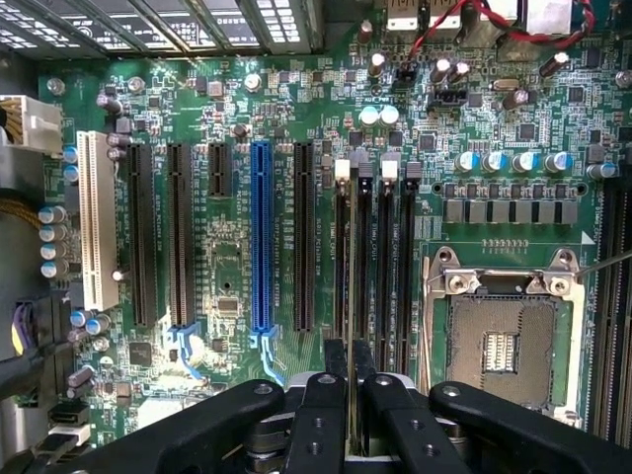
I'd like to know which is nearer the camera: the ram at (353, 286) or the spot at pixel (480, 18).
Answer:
spot at pixel (480, 18)
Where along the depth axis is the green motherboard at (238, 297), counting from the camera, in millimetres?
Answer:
196
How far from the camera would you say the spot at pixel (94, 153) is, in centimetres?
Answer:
17.8
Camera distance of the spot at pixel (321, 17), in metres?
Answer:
0.167
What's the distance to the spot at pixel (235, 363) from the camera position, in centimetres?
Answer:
19.9
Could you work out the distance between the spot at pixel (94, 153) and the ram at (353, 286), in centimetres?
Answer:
13.6
